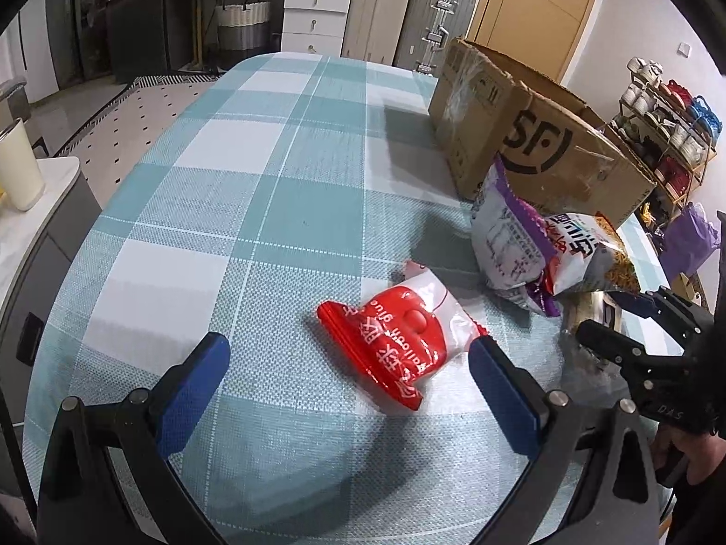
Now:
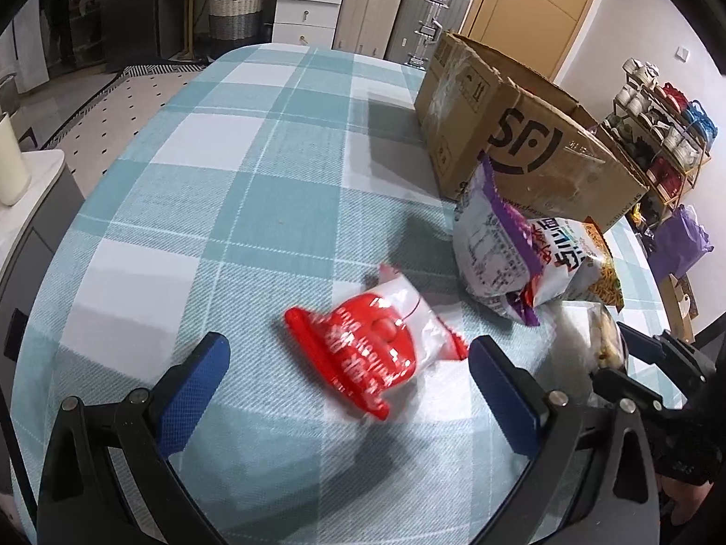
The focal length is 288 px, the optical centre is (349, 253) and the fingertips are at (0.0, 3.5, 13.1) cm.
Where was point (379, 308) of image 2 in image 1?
[410, 300]
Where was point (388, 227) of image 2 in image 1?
[410, 227]
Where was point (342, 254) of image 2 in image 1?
[369, 253]
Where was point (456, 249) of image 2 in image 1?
[475, 246]
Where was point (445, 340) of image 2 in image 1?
[471, 331]
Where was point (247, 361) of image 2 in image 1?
[279, 357]
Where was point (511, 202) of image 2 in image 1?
[525, 200]
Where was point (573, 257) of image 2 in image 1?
[587, 244]
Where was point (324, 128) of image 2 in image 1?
[343, 133]
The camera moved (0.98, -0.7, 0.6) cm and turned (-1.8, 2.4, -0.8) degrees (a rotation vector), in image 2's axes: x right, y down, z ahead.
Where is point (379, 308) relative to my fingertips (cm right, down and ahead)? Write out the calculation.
Same point in image 1: (410, 300)
Lens distortion: too large to triangulate
Depth by eye ≈ 13.8 cm
Right of the camera = (x - centre x) × depth / focal length = (379 - 349) × 13.8 / 288 = 1.4 cm
Down from the camera = (y - centre y) × depth / focal length = (308 - 253) × 13.8 / 288 = 2.6 cm
Offset = (right, down, depth) - fingertips = (1.4, 2.6, 13.8) - (0.0, 3.5, 13.1) = (1.4, -0.9, 0.7) cm
Would closing now pinch that exact spot? maybe
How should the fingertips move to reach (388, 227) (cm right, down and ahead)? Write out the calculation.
Same point in image 1: (410, 227)
Lens distortion: too large to triangulate
Depth by eye ≈ 20.9 cm
Right of the camera = (x - centre x) × depth / focal length = (388 - 349) × 20.9 / 288 = 2.8 cm
Down from the camera = (y - centre y) × depth / focal length = (227 - 253) × 20.9 / 288 = -1.9 cm
Offset = (right, down, depth) - fingertips = (2.8, -1.9, 20.9) - (0.0, 3.5, 13.1) = (2.8, -5.4, 7.8) cm
Would closing now pinch that exact spot? no
